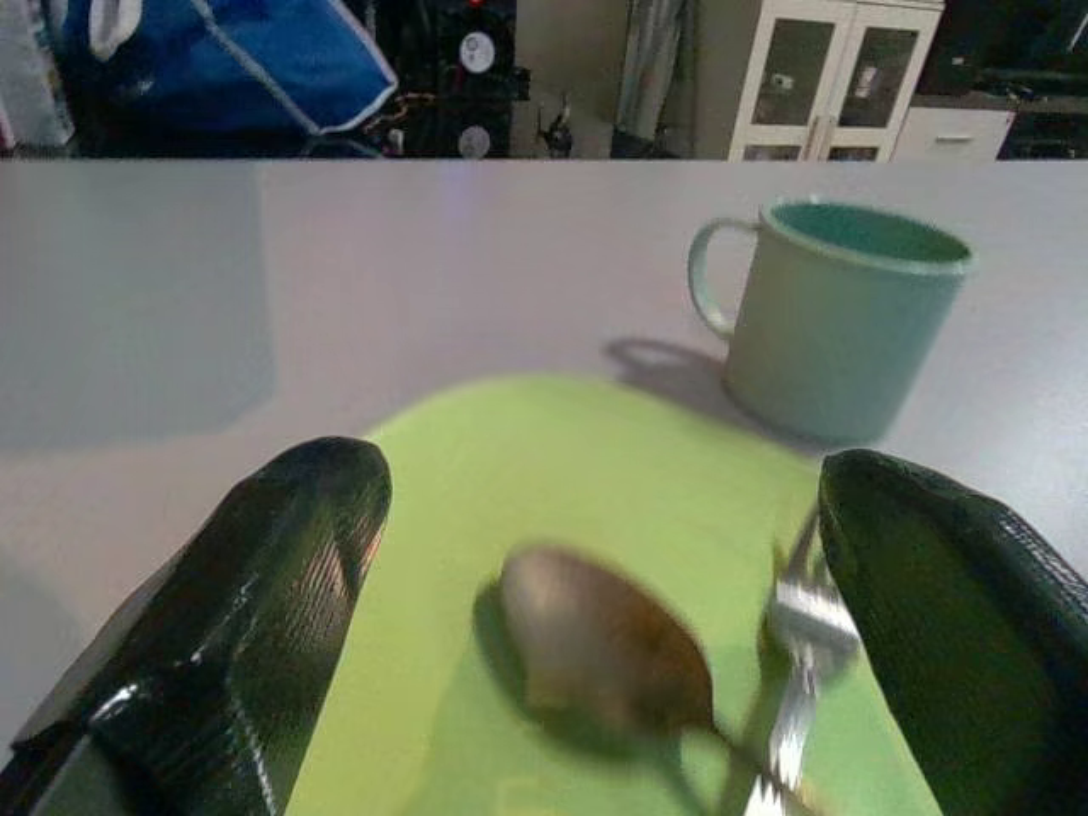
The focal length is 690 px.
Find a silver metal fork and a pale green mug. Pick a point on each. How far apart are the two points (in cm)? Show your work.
Silver metal fork: pixel (810, 624), depth: about 19.1 cm
Pale green mug: pixel (852, 288), depth: about 25.5 cm
Difference in the image plane: about 11.2 cm
Depth difference = 25.5 - 19.1 = 6.4 cm
Total distance = sqrt(difference in the image plane^2 + depth difference^2) = sqrt(11.2^2 + 6.4^2) = 12.9 cm
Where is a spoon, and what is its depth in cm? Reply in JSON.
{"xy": [606, 655], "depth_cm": 17.2}
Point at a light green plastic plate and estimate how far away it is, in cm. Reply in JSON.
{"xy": [602, 468], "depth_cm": 24.5}
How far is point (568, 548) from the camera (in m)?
0.196
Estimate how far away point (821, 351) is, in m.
0.273
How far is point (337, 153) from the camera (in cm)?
72.1
